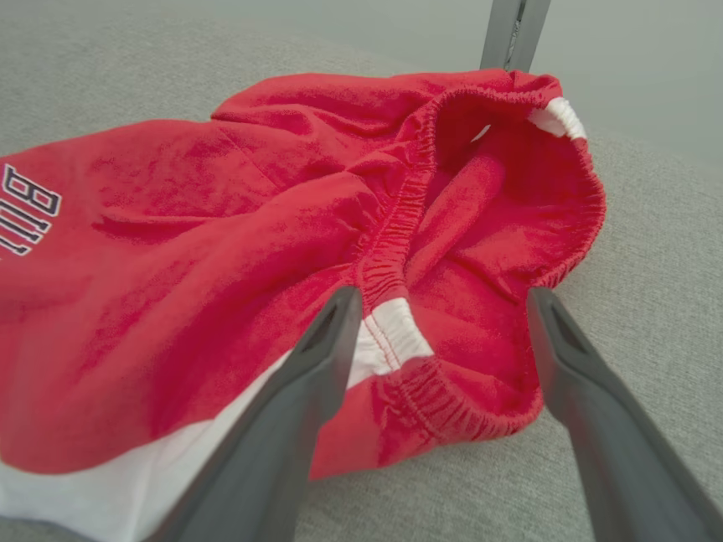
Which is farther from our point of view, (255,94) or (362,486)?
(255,94)

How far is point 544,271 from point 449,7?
0.55m

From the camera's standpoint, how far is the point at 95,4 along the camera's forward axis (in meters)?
0.41

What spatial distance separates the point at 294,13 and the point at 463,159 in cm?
65.6

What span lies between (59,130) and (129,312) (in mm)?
188

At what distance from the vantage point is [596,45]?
502 mm

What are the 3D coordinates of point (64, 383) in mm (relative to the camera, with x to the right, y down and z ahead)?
(-87, 33, 136)

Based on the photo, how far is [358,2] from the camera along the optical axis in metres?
0.65

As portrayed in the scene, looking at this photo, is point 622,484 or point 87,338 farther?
point 87,338

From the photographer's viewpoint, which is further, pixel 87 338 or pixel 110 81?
pixel 110 81

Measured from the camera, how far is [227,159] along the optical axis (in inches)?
7.46

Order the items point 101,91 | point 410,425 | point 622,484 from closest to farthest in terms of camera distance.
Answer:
point 622,484
point 410,425
point 101,91

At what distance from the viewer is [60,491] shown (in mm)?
132

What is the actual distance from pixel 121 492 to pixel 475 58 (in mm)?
658

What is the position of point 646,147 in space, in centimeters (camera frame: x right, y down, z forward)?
(22.8, -10.0, 30.0)

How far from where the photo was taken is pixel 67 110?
0.28 metres

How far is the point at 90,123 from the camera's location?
272 millimetres

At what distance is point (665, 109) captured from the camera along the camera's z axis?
0.50 m

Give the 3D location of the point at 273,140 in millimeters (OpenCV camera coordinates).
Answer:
(-38, -58, 190)

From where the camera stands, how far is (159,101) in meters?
0.29

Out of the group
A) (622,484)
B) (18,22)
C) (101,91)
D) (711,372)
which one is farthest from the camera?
(18,22)

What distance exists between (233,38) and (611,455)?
1.332 feet

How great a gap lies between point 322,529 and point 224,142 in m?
0.16
